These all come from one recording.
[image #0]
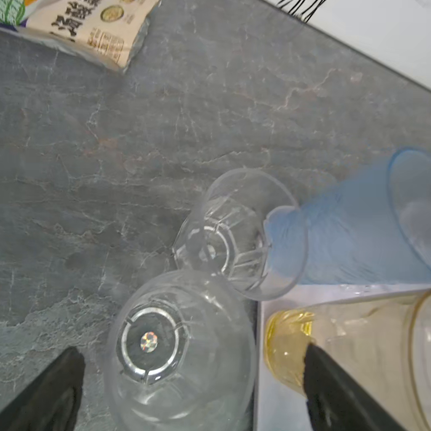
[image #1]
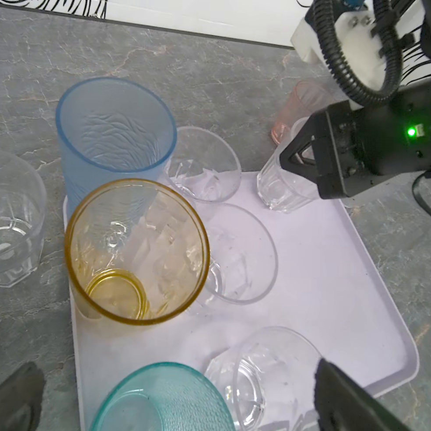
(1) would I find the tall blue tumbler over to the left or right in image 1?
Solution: left
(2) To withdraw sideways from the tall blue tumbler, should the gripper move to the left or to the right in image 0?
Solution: left
